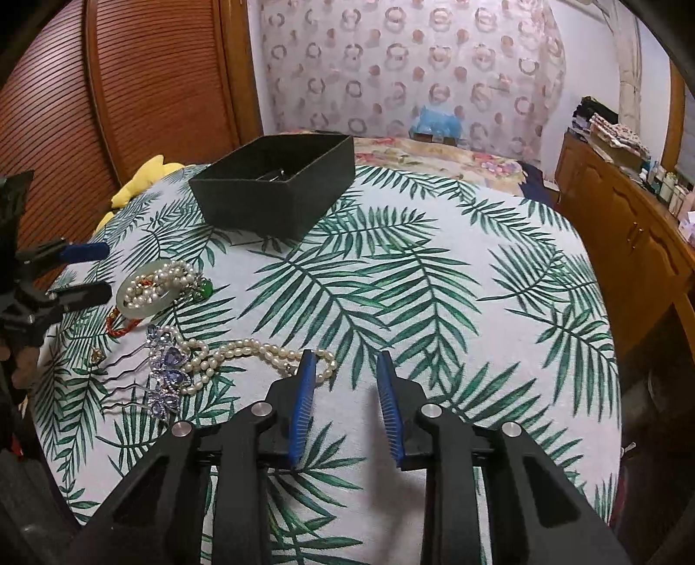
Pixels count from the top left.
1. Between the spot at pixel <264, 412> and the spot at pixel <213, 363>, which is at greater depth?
Of the spot at pixel <264, 412> and the spot at pixel <213, 363>, the more remote from the camera is the spot at pixel <213, 363>.
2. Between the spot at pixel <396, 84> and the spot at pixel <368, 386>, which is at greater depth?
Of the spot at pixel <396, 84> and the spot at pixel <368, 386>, the more remote from the camera is the spot at pixel <396, 84>.
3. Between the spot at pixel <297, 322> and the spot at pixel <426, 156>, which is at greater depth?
Of the spot at pixel <297, 322> and the spot at pixel <426, 156>, the more remote from the camera is the spot at pixel <426, 156>.
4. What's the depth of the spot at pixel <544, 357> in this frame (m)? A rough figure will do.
The depth of the spot at pixel <544, 357> is 0.13 m.
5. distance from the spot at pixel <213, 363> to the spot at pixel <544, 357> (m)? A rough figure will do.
The spot at pixel <213, 363> and the spot at pixel <544, 357> sit about 0.21 m from each other.
